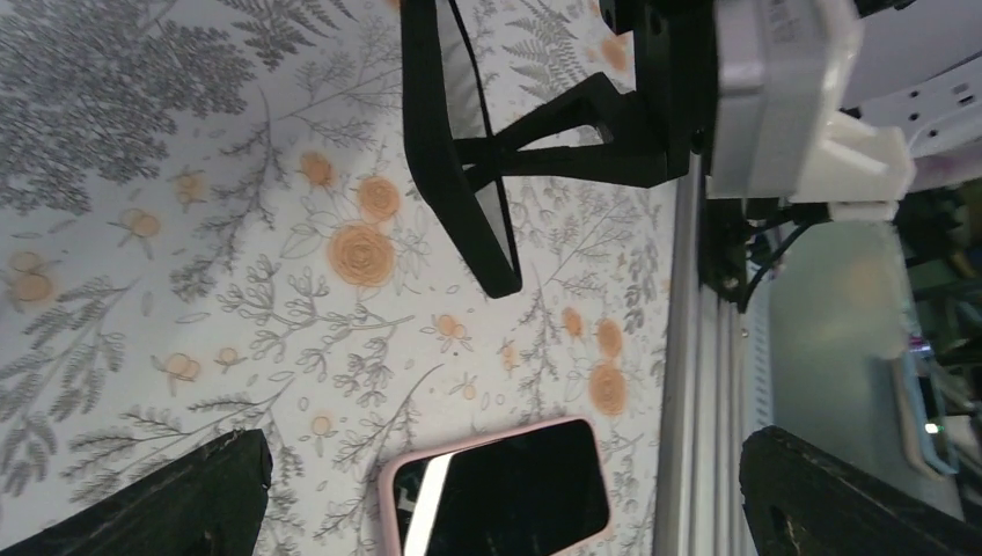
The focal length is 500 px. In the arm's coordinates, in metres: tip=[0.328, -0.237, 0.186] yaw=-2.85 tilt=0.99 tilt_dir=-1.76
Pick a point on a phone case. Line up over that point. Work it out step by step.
Phone case: pixel (387, 503)
Going straight down, the gripper lands at: (289, 477)
Gap right in the image ≈ 0.046 m
Gap up in the image ≈ -0.012 m
Image right, in the arm's axes = (cos(yaw), sin(yaw)) = (cos(-2.85), sin(-2.85)) = (-0.958, -0.287)
Image up, in the arm's axes = (-sin(yaw), cos(yaw)) = (0.287, -0.958)
Move = gap right × image right + gap up × image up = 0.046 × (-0.958, -0.287) + (-0.012) × (0.287, -0.958) = (-0.048, -0.002) m
Goal = tip + move = (0.328, -0.237) + (-0.048, -0.002) = (0.280, -0.239) m
Length of the move = √((-0.048)² + (-0.002)²) = 0.048 m
Lined up to begin with (within 0.02 m)? 0.048 ≥ 0.02, so no
